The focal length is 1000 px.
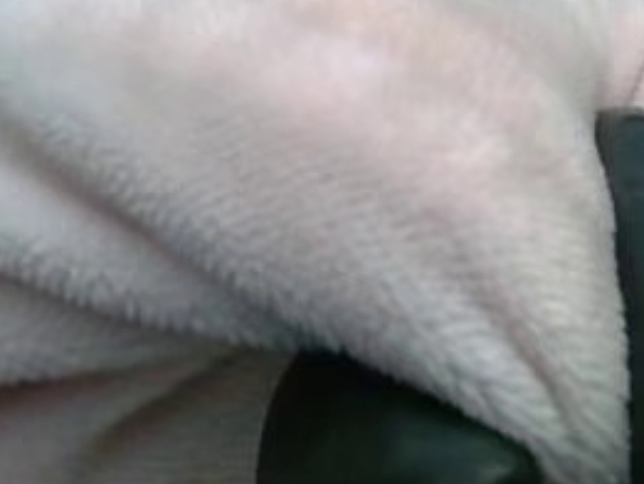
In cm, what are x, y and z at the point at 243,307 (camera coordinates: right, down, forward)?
(-0.5, 0.4, 6.3)

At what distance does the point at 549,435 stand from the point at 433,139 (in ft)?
0.060

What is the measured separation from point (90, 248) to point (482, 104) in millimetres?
27

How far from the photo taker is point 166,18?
6.7cm

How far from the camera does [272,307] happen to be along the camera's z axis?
61mm

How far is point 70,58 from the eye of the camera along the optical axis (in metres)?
0.068

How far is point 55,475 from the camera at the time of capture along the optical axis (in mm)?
85

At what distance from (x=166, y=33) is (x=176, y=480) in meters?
0.037

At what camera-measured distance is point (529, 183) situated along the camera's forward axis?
0.059 meters

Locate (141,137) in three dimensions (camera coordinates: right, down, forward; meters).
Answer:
(-0.011, -0.007, 0.063)

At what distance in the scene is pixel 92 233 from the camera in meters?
0.065

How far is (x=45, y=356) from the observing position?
0.239 ft

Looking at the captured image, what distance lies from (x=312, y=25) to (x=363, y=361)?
2.2 centimetres

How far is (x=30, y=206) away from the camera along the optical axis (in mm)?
67

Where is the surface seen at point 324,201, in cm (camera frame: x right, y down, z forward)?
(0.0, -0.3, 5.8)

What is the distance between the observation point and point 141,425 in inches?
3.14
